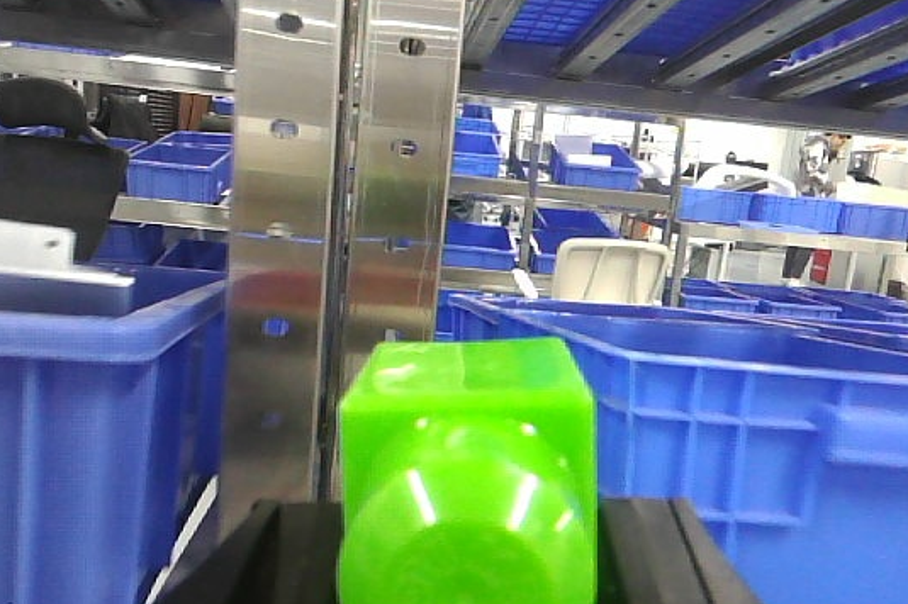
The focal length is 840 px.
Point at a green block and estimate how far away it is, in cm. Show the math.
Location: (464, 438)
Edges: (340, 549), (596, 549)
Apparent size = 596 − 340 = 256 px
Real size ≈ 2.7 cm
Depth = focal length × real size / apparent size = 840 × 2.7 / 256 = 8.9 cm
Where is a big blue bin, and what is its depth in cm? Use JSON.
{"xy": [817, 457], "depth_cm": 42.3}
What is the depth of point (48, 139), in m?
2.39
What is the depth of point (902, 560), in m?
0.44
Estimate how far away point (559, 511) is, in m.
0.09
